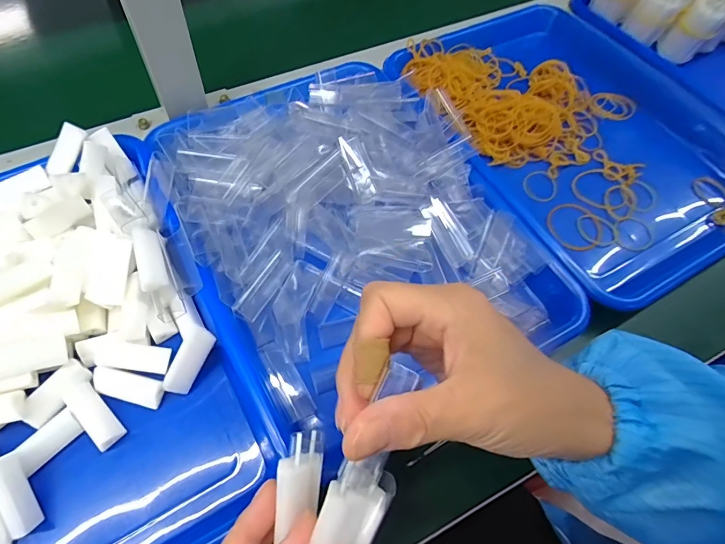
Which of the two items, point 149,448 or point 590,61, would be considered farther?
point 590,61

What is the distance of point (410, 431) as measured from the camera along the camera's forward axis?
167 mm

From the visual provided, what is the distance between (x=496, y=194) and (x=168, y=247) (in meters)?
0.269

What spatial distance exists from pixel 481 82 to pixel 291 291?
0.304 m

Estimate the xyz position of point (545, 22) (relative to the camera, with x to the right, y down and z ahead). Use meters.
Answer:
(0.206, -0.285, 0.497)

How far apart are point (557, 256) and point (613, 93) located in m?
0.239

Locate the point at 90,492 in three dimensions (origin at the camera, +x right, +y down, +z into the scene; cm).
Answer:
(-17.3, 14.0, 24.7)

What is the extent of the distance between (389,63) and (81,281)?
352mm

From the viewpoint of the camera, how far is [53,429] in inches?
10.06

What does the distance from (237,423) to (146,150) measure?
0.244 meters

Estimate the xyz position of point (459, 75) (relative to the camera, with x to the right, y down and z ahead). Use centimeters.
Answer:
(9.7, -20.1, 43.6)

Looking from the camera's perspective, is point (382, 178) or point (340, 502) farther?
point (382, 178)

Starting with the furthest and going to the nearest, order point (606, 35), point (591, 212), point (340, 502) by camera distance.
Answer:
point (606, 35) → point (591, 212) → point (340, 502)

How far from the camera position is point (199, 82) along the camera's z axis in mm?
362

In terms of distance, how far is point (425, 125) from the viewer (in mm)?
351

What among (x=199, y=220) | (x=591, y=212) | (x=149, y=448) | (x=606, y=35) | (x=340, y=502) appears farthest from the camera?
(x=606, y=35)

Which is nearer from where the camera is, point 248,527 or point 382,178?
point 248,527

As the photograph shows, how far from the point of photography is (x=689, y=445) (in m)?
0.195

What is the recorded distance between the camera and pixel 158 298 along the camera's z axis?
0.293 meters

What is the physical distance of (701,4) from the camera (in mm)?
458

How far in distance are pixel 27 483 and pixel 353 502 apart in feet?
0.673

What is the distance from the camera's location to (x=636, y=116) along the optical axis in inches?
18.26

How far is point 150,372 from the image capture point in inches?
10.71
